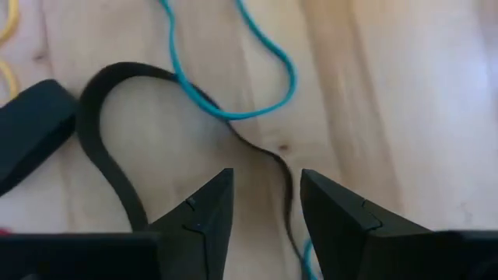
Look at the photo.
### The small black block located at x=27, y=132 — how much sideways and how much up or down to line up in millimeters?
99 to the left, 23 up

